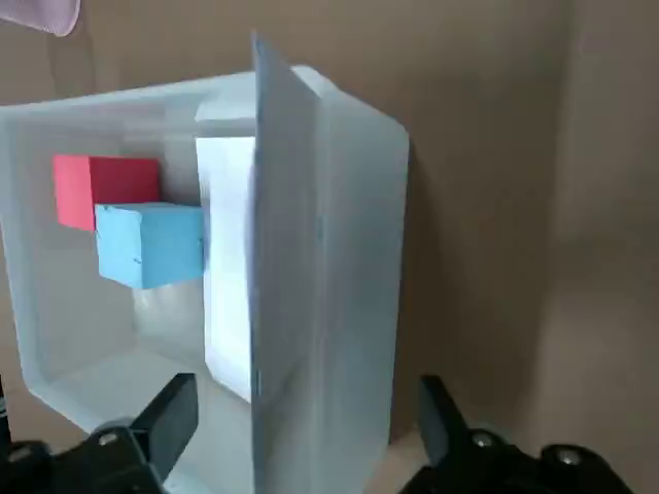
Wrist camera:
How far are the gripper fingertips from the red block at pixel (88, 180)?
A. 0.266 meters
B. 0.547 meters
C. 0.130 meters
D. 0.063 meters
A
How far must the jaws travel forward to reach the level of the blue block at pixel (149, 244)?
A. 0.361 meters
B. 0.226 meters
C. 0.142 meters
D. 0.576 meters
C
Gripper-frame vertical error to the blue block at pixel (149, 244)?
A. up 0.039 meters
B. down 0.039 meters
A
sideways offset the blue block at pixel (149, 244) vs gripper
A. left 0.128 meters
B. right 0.128 meters
A
